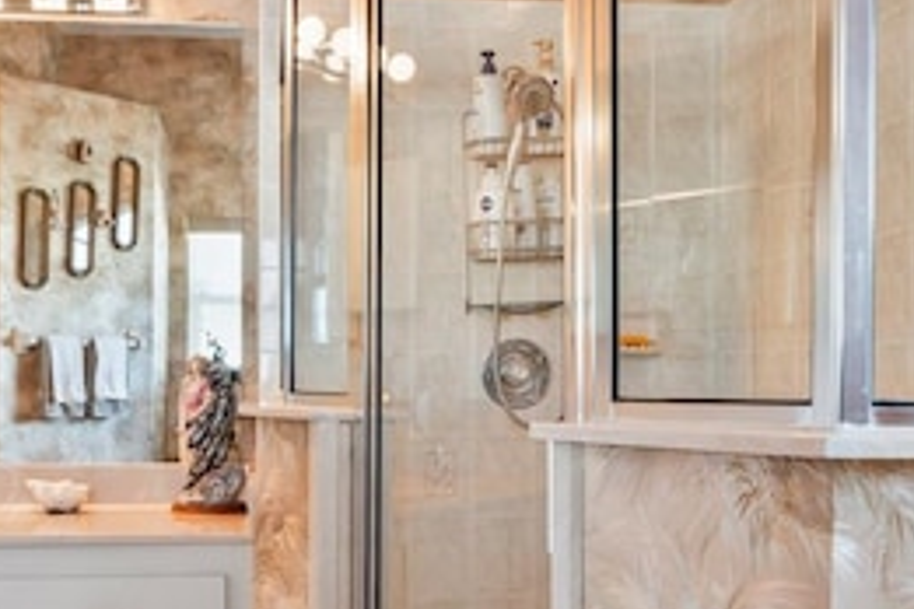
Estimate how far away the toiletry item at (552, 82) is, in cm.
170.8
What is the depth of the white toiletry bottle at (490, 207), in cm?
190.4
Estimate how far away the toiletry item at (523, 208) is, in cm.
180.4
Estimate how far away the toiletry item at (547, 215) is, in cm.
171.0
